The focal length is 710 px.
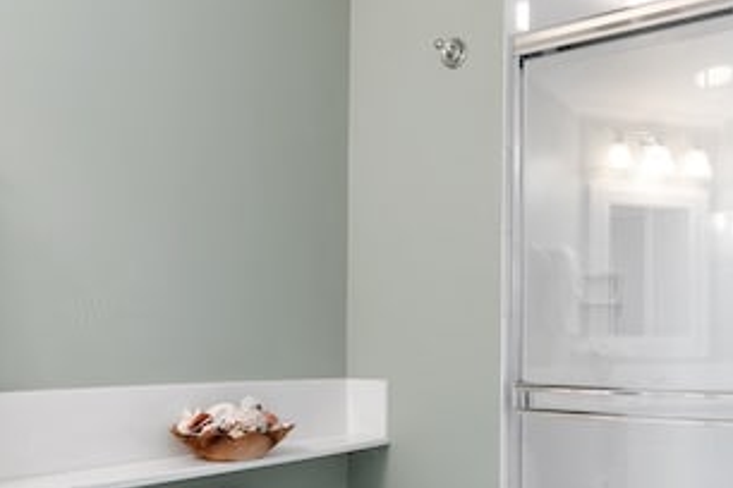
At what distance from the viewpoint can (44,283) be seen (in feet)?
5.05

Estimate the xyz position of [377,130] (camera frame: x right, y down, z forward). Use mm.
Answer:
(48, -320, 2149)

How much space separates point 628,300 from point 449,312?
49 centimetres

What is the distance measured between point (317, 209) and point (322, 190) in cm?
6

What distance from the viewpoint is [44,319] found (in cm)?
152

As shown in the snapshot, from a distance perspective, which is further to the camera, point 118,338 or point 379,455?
point 379,455

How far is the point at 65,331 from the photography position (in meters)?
1.55

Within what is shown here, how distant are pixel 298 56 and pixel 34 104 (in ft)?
2.42

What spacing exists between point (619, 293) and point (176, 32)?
3.92 feet

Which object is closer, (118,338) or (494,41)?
(118,338)

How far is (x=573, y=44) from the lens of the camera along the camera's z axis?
5.93 feet

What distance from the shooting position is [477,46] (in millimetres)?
1963

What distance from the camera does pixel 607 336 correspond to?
1.66 meters

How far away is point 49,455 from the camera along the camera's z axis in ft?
4.81

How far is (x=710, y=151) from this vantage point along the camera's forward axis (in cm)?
156

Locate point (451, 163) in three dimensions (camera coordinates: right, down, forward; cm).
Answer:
(24, -21, 196)

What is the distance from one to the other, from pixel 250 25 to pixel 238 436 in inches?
41.3

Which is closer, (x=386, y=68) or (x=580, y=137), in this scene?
(x=580, y=137)

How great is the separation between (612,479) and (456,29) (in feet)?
4.18

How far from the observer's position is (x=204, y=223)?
182 cm

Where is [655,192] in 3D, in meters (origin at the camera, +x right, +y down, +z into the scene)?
(0.70, -0.13, 1.64)
